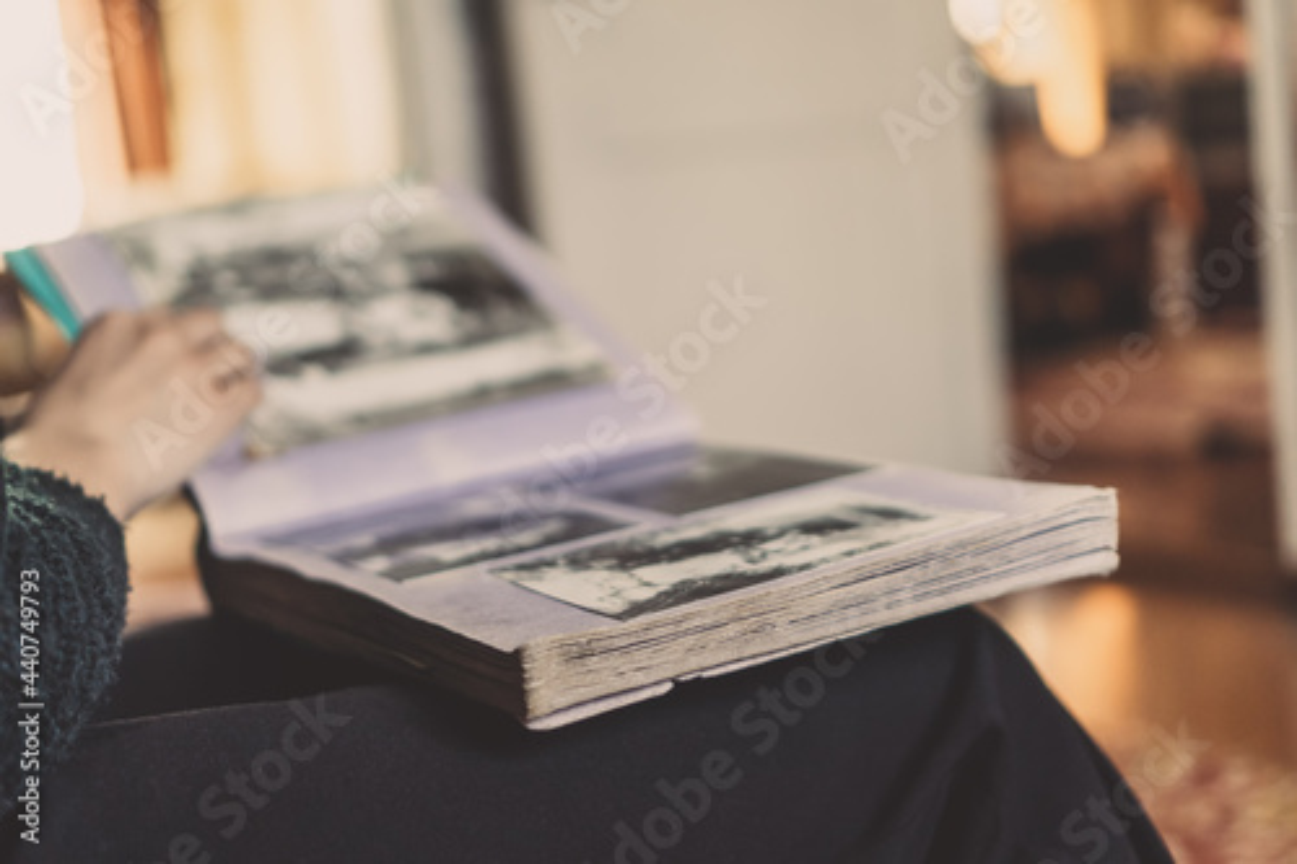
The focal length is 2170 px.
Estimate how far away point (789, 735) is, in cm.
74.6
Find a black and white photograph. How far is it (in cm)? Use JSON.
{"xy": [359, 315], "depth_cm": 105.2}
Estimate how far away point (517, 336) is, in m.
1.056
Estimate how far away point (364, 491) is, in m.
0.962
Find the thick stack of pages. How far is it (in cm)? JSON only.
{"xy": [660, 574], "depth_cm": 75.6}
